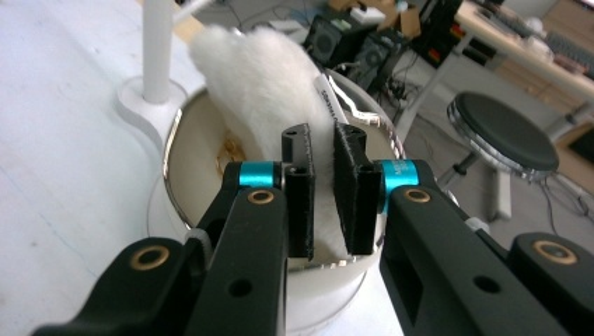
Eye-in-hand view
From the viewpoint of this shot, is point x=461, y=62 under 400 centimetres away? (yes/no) Yes.
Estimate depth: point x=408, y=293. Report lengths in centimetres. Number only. 7.1
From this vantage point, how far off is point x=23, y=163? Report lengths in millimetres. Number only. 199
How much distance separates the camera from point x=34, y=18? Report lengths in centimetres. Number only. 29.3
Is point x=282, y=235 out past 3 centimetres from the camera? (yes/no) Yes.
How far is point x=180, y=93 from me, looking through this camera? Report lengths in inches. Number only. 10.9
